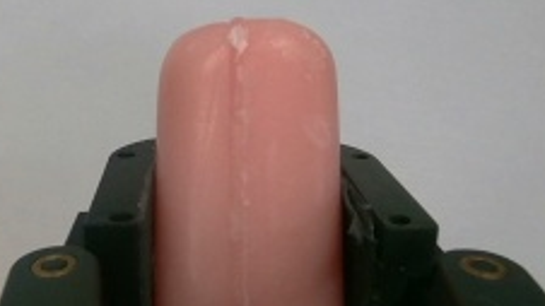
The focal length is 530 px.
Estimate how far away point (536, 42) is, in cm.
23.3
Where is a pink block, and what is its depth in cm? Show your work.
Pixel: (249, 259)
Endpoints: (159, 255), (342, 251)
Span in the image = √((342 - 159)² + (255 - 251)²) = 183 px
Real span ≈ 2.9 cm
Distance from the camera = focal length × real span / span in the image = 530 × 2.9 / 183 = 8.4 cm
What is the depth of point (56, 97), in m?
0.203
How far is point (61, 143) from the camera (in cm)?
19.9
